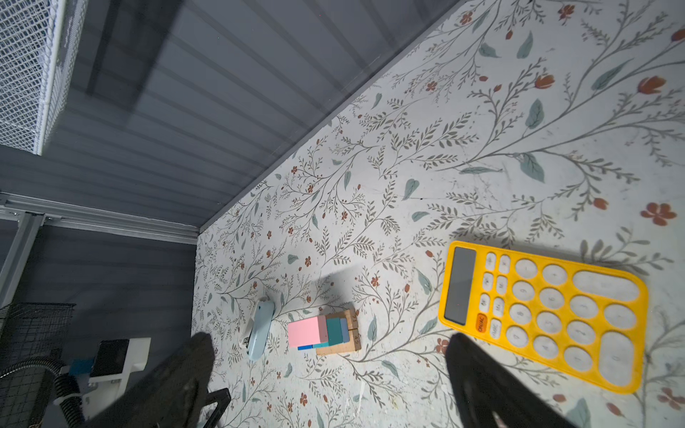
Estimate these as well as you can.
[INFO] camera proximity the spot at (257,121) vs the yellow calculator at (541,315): the yellow calculator at (541,315)
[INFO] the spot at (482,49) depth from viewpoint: 307 millimeters
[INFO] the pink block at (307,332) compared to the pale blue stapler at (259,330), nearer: the pink block
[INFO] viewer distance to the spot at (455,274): 260 millimeters
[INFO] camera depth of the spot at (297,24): 360 millimeters
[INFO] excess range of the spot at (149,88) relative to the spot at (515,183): 151 millimeters
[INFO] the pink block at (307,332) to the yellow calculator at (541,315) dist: 243 millimeters
